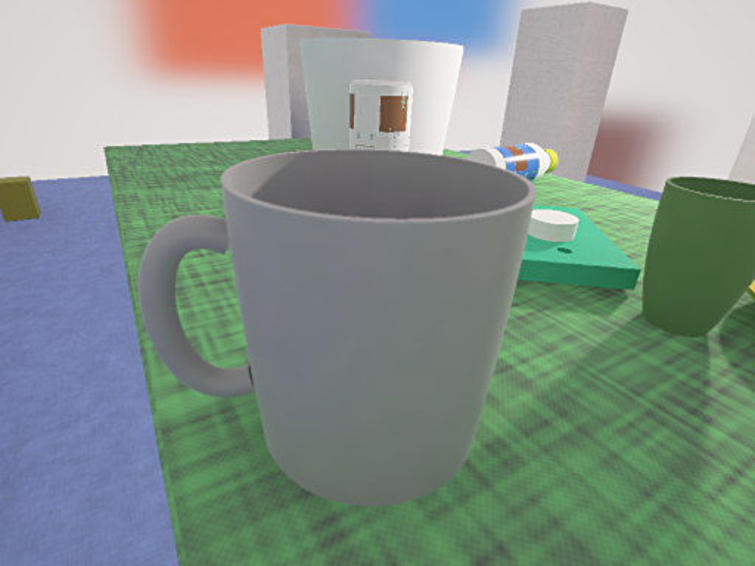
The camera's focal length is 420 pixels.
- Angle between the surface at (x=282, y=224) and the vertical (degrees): 0
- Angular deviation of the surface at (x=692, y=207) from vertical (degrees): 1
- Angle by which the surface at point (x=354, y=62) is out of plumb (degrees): 5
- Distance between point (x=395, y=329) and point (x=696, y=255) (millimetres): 185
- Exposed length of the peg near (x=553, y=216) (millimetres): 13
